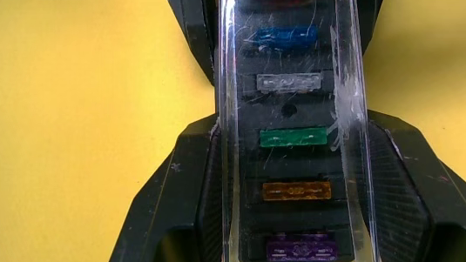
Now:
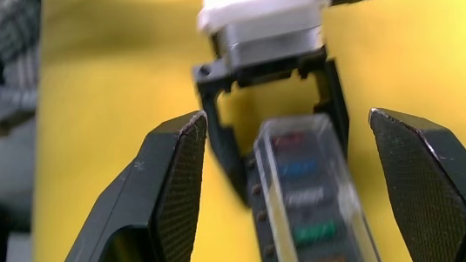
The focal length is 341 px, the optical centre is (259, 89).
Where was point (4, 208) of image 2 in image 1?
out of view
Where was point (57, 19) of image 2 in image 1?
out of view
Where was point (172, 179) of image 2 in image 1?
on the gripper
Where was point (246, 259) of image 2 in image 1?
hidden
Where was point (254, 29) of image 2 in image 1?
out of view
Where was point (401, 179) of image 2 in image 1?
on the gripper
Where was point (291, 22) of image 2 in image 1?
out of view
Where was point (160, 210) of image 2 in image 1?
on the gripper
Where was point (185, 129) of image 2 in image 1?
on the gripper
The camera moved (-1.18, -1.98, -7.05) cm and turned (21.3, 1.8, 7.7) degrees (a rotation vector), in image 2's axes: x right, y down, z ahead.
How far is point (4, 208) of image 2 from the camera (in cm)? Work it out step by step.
Same point in image 1: out of view, so can't triangulate
Depth ≈ 33.4 cm
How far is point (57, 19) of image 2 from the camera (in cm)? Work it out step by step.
Same point in image 1: out of view, so can't triangulate
Depth ≈ 27.9 cm
